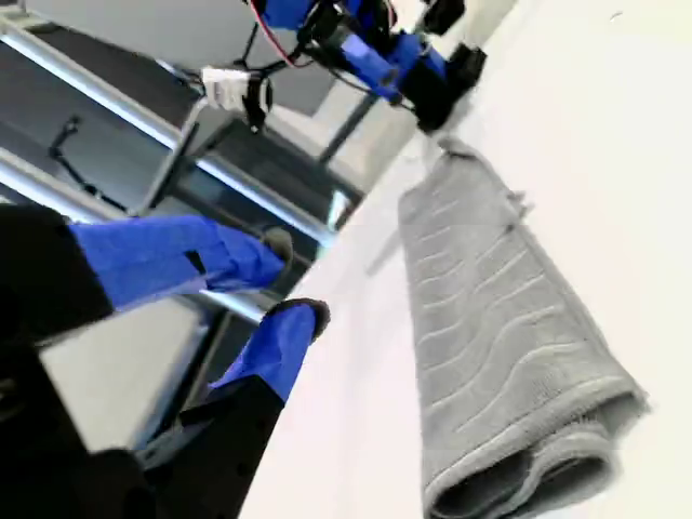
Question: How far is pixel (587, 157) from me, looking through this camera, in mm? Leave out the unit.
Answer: 244

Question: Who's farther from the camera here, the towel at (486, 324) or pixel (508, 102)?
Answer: pixel (508, 102)

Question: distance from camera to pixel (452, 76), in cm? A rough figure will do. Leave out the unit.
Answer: 45

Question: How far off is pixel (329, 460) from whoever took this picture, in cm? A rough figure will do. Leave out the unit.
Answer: 29

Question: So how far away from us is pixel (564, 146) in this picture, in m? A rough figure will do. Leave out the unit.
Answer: 0.27

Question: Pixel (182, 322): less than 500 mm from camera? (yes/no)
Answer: no

